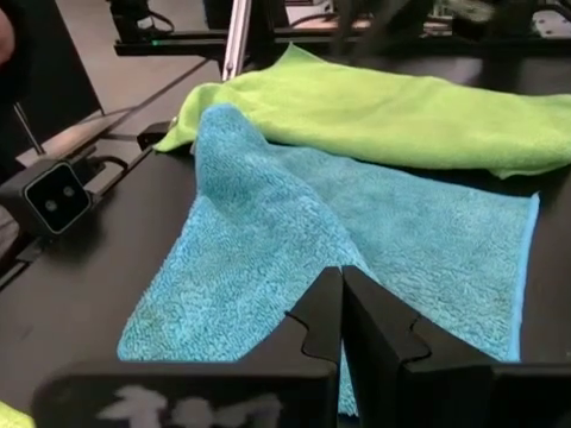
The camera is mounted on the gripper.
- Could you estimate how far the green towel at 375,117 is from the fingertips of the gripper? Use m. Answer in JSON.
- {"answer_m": 0.294}
